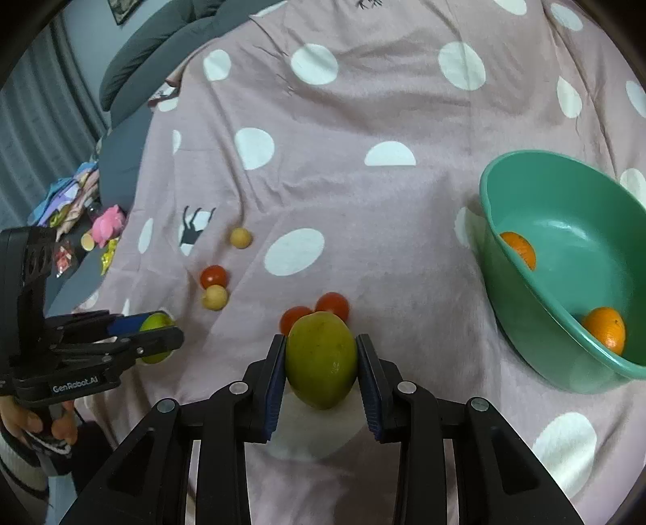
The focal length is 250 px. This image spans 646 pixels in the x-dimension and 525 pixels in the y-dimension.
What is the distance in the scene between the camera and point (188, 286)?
0.795 ft

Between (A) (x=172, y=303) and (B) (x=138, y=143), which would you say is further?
(B) (x=138, y=143)

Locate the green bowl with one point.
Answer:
[565,363]

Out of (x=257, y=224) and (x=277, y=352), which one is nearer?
(x=277, y=352)

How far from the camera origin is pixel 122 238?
1.315ft

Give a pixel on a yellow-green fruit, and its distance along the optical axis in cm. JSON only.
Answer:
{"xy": [320, 355], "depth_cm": 9.6}

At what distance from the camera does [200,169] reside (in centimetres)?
32.6

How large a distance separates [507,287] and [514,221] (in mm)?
120

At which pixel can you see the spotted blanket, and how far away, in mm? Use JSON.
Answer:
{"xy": [363, 120], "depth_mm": 287}

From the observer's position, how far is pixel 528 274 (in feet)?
0.262

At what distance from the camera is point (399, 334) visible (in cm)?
16.0

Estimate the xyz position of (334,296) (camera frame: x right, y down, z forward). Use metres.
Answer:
(0.009, 0.015, 0.182)

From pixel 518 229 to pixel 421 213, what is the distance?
0.099 meters

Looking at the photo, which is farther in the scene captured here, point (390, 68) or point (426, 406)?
point (390, 68)

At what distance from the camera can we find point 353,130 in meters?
0.302

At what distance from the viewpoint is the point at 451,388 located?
0.358 ft

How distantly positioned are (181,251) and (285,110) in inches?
10.19

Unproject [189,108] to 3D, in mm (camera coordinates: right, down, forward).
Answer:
(-235, -299, 321)

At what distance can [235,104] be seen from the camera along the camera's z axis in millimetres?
305

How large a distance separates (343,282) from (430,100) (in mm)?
264
